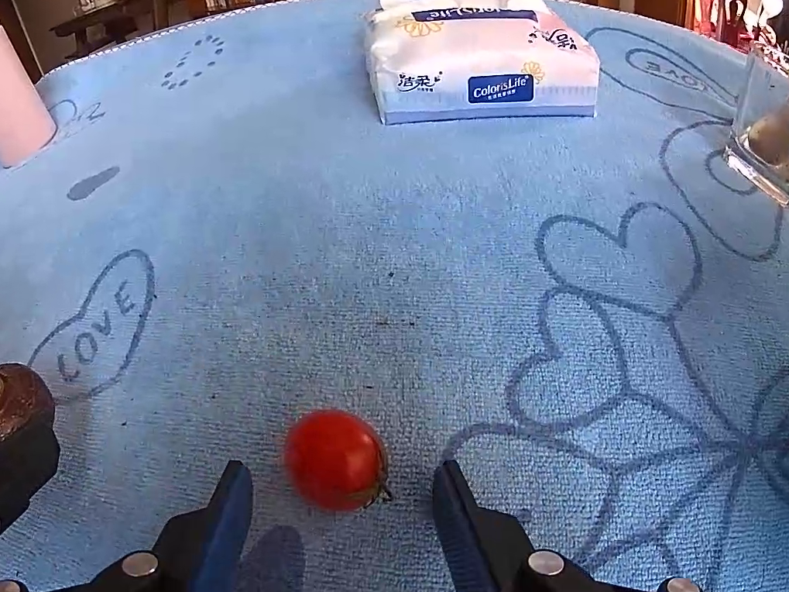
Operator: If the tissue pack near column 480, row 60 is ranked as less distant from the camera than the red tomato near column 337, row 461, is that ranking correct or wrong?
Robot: Wrong
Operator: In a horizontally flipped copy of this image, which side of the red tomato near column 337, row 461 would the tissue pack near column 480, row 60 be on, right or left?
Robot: Left
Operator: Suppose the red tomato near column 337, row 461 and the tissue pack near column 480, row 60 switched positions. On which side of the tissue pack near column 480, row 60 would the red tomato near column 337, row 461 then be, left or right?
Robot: Right
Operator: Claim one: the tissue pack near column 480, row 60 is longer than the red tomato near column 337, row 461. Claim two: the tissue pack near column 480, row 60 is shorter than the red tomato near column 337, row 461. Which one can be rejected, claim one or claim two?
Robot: Claim two
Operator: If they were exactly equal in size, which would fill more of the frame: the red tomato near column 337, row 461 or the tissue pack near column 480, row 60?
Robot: The red tomato
